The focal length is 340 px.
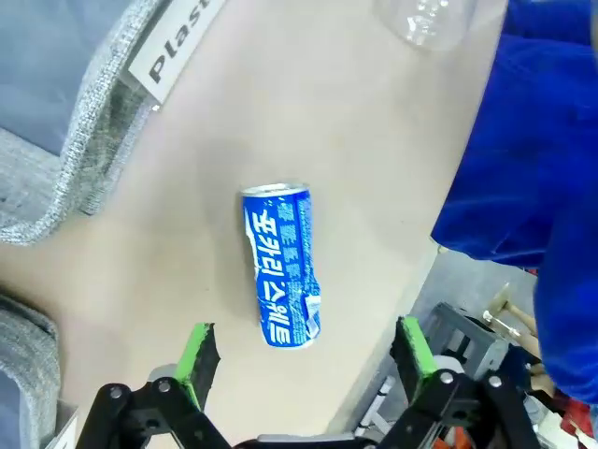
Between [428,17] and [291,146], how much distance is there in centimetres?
22.5

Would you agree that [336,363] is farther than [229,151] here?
Yes

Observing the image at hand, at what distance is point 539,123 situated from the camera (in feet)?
1.01

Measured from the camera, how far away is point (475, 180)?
15.30 inches

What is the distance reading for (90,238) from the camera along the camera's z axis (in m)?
0.22

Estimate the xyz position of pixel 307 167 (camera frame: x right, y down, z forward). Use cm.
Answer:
(0.7, -5.4, 28.2)

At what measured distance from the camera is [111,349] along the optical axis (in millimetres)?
244

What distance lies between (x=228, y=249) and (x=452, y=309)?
5.465ft

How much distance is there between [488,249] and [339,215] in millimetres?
237

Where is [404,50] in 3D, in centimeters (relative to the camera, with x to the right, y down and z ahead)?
(10.6, -18.4, 29.5)

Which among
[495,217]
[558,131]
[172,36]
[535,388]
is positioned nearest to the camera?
[172,36]

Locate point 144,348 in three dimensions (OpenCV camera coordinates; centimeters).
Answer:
(-13.3, 10.0, 25.6)

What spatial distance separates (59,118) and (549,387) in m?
2.59

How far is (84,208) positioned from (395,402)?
2019 millimetres

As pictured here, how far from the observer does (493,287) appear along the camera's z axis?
1890mm

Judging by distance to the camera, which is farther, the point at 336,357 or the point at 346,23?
the point at 336,357

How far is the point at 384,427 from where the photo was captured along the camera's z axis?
1606mm

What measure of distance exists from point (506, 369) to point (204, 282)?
214.7 centimetres

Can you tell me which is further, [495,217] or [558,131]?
[495,217]

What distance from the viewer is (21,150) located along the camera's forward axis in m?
0.17

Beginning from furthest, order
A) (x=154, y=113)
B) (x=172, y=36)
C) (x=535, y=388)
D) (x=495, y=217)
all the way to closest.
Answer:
(x=535, y=388), (x=495, y=217), (x=154, y=113), (x=172, y=36)

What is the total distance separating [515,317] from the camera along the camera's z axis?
6.457 ft

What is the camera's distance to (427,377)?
0.10 m
